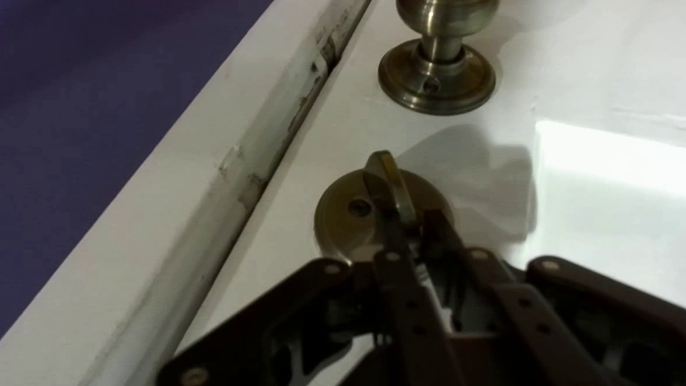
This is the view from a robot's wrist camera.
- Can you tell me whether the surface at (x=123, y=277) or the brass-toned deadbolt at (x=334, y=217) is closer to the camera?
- the surface at (x=123, y=277)
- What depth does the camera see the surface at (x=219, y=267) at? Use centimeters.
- 19.2 cm
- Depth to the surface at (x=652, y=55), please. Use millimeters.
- 286 mm
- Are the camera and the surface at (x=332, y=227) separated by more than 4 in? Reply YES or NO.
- YES
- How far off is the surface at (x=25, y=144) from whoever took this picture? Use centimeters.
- 23.5 cm
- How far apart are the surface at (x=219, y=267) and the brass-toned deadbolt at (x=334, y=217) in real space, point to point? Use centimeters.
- 5.6 cm
